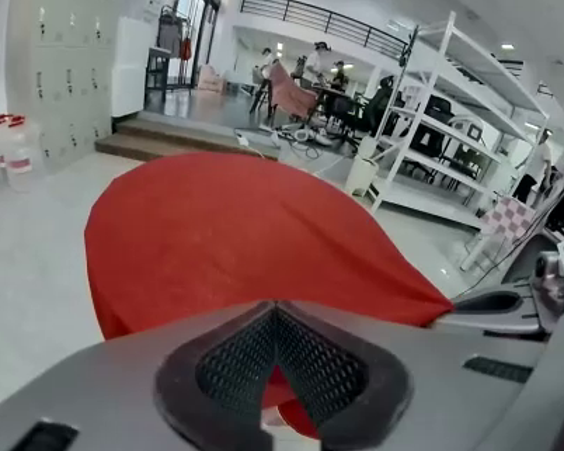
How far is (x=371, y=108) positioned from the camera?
2.39 meters

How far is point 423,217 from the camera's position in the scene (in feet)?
7.33

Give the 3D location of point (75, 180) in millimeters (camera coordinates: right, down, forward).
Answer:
(-1483, -291, 1103)

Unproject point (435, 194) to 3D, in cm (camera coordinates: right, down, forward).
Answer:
(202.7, -36.7, 243.8)

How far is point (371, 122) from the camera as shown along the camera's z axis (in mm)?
2434

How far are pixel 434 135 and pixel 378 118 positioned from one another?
77.4 cm

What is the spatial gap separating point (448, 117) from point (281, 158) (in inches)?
80.93

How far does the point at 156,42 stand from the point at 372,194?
3.67 m

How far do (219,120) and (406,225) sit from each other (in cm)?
235.5

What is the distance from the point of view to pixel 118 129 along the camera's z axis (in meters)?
1.65

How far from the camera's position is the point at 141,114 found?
188.1 cm

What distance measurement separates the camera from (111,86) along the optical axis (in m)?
1.35

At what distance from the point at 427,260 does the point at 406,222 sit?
1.799 ft

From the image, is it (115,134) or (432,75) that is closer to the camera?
(432,75)

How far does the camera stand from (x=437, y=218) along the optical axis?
2333 millimetres

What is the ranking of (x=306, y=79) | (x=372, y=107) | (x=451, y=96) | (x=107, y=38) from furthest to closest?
(x=306, y=79) > (x=372, y=107) > (x=451, y=96) > (x=107, y=38)

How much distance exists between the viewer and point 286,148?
218.4cm

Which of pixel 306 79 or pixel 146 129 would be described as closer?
pixel 146 129

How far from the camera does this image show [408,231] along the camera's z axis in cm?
183.3

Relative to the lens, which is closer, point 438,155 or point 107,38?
point 107,38

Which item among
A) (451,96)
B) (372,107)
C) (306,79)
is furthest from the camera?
(306,79)

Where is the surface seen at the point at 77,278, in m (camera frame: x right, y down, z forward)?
(-0.868, 0.253, 0.676)

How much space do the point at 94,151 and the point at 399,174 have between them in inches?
131.72
